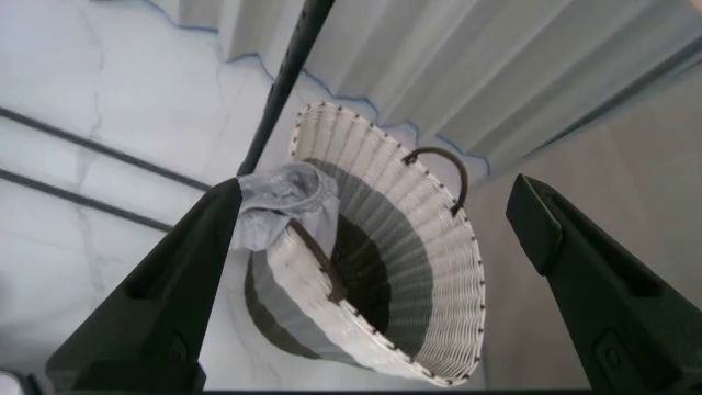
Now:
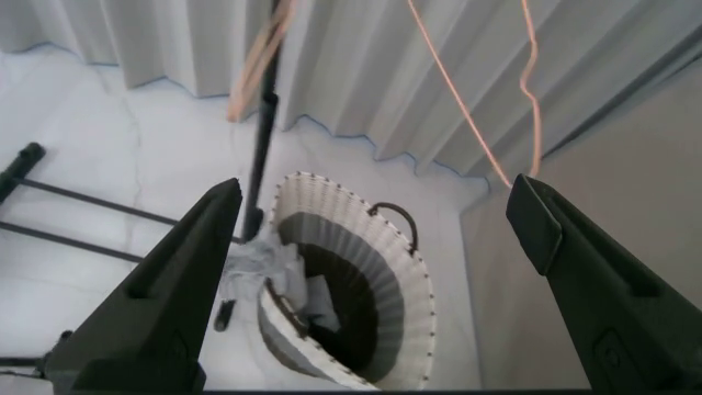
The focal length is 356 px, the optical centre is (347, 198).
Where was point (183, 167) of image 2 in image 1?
[157, 103]
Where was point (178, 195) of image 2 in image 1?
[146, 134]
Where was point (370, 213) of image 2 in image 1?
[406, 161]
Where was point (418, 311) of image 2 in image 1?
[458, 281]
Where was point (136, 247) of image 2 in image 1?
[89, 188]
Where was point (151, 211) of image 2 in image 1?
[112, 146]
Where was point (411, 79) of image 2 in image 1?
[435, 34]
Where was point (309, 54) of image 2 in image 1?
out of view
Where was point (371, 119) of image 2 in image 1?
[378, 79]
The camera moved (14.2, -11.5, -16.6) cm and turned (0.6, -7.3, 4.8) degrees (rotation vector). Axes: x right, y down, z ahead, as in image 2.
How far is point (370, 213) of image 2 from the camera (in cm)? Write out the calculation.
Same point in image 1: (406, 161)
Lens distortion: small
Corrected for the turn = (406, 161) rotated by (-0.6, 7.3, -4.8) degrees = (450, 157)
Disparity in x = 450 - 370 = 80 px
Pixels from centre = 450 - 347 = 103 px
Depth = (focal length * move right - pixels from centre * move ahead) / disparity = (356 * 14.2 - 103 * (-16.6)) / 80 = (5055.2 - (-1709.8)) / 80 = 6765 / 80 = 84.6 cm
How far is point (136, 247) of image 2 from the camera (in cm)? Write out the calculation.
Same point in image 1: (89, 188)
Lens distortion: small
Corrected for the turn = (89, 188) rotated by (-0.6, 7.3, -4.8) degrees = (153, 211)
Disparity in y = 211 - 247 = -36 px
Pixels from centre = 211 - 198 = 13 px
Depth = (focal length * move down - pixels from centre * move ahead) / disparity = (356 * (-11.5) - 13 * (-16.6)) / (-36) = (-4094 - (-215.8)) / (-36) = -3878.2 / (-36) = 107.7 cm
